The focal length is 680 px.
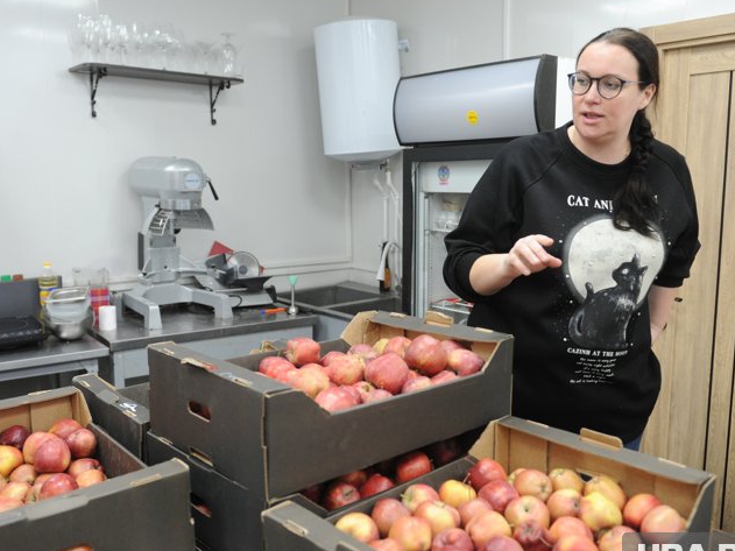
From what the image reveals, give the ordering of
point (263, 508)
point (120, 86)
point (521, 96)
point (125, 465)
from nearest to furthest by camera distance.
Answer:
1. point (263, 508)
2. point (125, 465)
3. point (521, 96)
4. point (120, 86)

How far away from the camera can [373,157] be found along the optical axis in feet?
11.4

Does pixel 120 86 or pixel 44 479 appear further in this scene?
pixel 120 86

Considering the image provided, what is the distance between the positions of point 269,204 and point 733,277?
2298 mm

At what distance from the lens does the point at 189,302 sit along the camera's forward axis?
3.11m

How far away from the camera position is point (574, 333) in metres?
1.44

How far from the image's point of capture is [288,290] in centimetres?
393

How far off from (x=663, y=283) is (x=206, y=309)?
2.14 m

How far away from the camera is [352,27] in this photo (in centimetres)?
336

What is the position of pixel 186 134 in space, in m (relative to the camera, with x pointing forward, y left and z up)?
(3.47, 0.92, 0.72)

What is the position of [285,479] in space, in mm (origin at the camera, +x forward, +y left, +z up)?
(969, 116, -291)

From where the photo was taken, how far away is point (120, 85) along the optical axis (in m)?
3.23

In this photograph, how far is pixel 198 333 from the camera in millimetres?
2736

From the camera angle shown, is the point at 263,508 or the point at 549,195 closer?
the point at 263,508

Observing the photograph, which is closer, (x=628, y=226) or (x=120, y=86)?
(x=628, y=226)

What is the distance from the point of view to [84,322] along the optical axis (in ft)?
8.65

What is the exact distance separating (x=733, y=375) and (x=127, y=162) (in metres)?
2.78

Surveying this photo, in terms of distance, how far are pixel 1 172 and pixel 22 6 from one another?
73cm

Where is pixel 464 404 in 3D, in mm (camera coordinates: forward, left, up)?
(1224, -172, -230)

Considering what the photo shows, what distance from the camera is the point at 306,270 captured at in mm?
4004

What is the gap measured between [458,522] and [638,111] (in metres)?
0.98

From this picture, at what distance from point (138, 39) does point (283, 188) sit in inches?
44.4

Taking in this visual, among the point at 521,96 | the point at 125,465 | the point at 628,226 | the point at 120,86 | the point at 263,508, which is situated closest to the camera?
the point at 263,508
